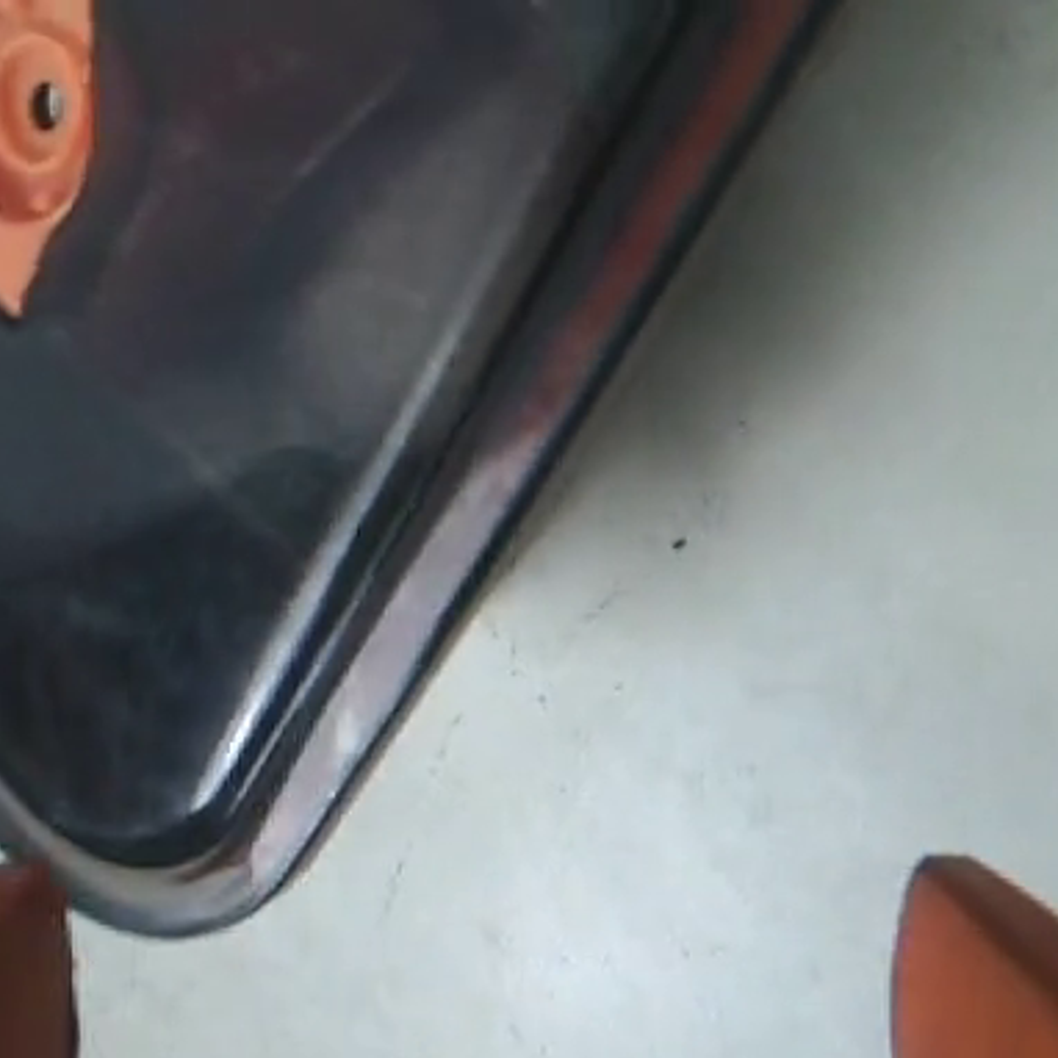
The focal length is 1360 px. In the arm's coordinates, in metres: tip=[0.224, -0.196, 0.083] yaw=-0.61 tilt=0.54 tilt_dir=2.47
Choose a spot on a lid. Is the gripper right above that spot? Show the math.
Lid: at (98, 333)
Going straight down, the gripper lands at: (815, 649)
Gap right in the picture ≈ -0.069 m
Gap up in the picture ≈ 0.047 m
Picture right, in the arm's axes = (cos(yaw), sin(yaw)) = (cos(-0.61), sin(-0.61)) = (0.820, -0.573)
Picture up, in the arm's axes = (-sin(yaw), cos(yaw)) = (0.573, 0.820)
Move = gap right · picture right + gap up · picture up = -0.069 · (0.820, -0.573) + 0.047 · (0.573, 0.820) = (-0.030, 0.078) m
Target = tip + move = (0.224, -0.196) + (-0.030, 0.078) = (0.194, -0.118) m
Distance to move = √((-0.030)² + 0.078²) = 0.084 m
Lined up (within 0.02 m)? 0.084 ≥ 0.02, so no
